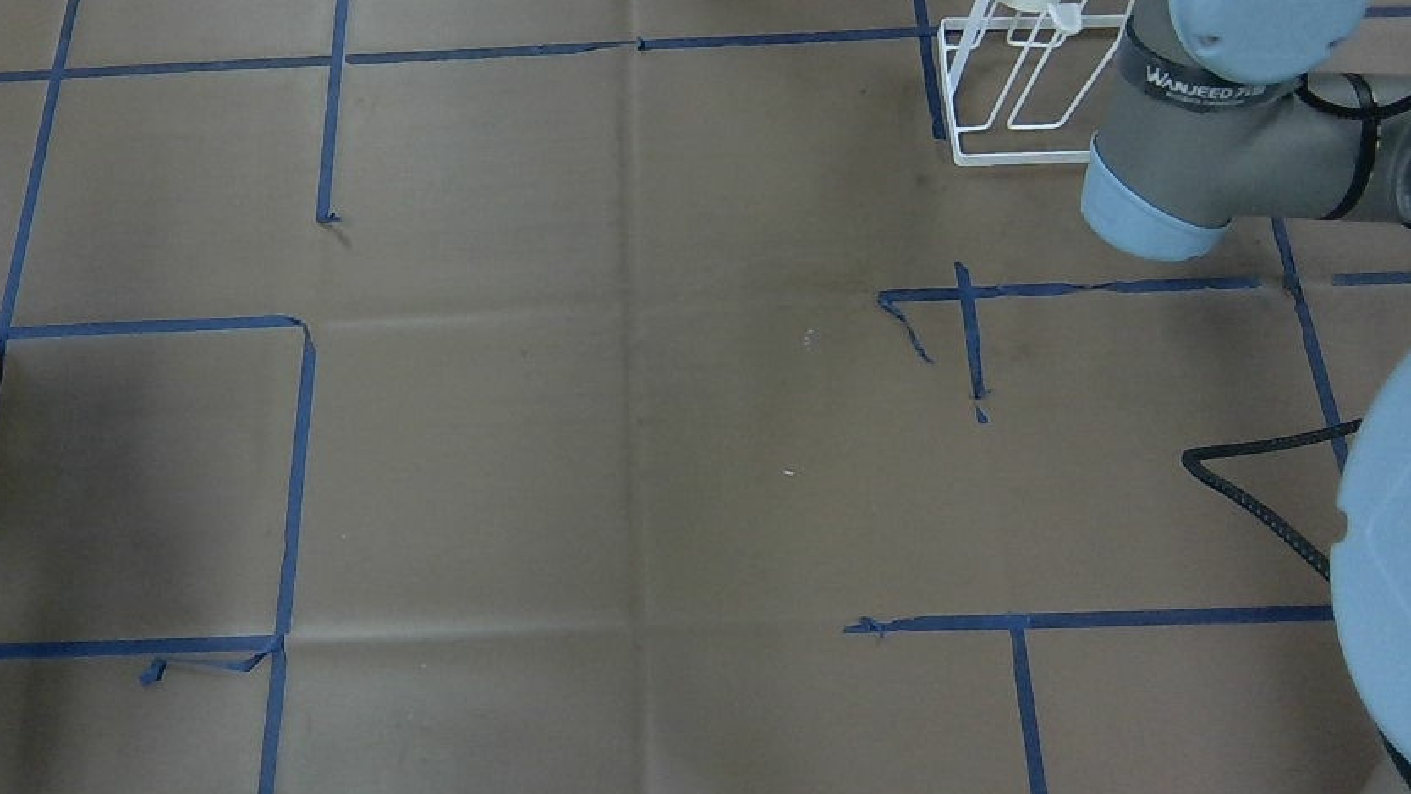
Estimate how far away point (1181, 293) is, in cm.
86.5
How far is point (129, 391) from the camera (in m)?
0.878
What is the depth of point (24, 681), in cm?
79.8
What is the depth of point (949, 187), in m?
0.908
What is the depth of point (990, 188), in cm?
91.2
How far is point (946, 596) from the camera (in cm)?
78.8
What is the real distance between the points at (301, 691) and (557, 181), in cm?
42.0
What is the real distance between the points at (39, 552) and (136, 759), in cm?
16.5
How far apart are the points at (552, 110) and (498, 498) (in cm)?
32.3
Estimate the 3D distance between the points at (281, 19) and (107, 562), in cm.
47.4
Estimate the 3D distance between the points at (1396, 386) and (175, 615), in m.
0.734
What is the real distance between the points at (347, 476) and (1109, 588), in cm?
52.3
